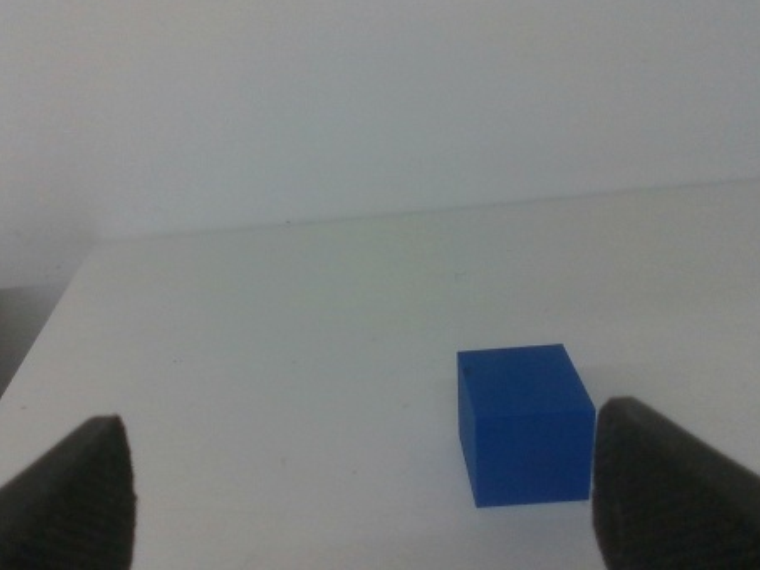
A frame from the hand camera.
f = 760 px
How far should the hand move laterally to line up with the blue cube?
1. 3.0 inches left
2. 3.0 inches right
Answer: 2
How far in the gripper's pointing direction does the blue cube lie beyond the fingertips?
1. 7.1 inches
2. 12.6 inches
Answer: 1
